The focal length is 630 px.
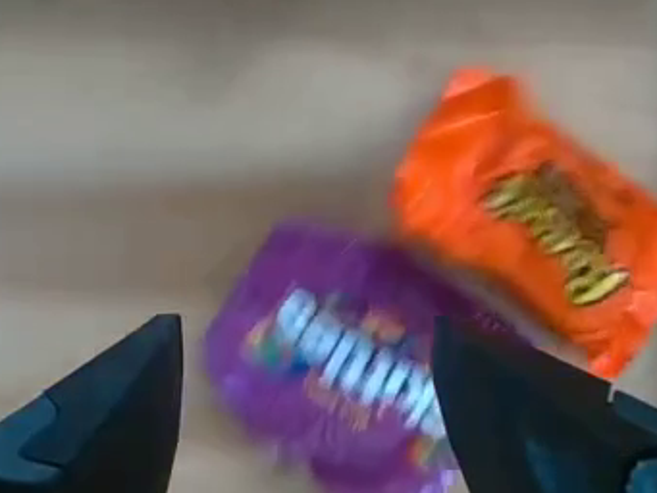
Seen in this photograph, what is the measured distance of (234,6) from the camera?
171 millimetres

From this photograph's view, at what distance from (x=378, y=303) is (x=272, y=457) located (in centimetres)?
5.5

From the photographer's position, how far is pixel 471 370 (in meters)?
0.09

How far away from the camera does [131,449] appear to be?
7.3cm

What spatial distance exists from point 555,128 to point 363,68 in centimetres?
5.6

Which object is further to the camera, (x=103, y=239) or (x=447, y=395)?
(x=103, y=239)

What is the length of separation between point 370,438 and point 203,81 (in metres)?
0.11

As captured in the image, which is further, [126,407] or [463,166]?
[463,166]

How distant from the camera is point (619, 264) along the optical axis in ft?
0.58

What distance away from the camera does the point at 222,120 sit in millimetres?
174

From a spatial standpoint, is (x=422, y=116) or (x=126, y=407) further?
(x=422, y=116)

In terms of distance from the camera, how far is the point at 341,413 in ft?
0.57

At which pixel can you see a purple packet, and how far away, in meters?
(345, 368), 0.174 meters

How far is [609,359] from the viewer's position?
0.18 m

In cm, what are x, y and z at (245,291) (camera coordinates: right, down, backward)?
(-2.3, 1.3, -17.3)

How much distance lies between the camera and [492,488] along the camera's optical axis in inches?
3.51

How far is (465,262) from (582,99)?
0.06m

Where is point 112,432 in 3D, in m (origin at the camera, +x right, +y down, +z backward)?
(-0.024, 0.020, -0.067)
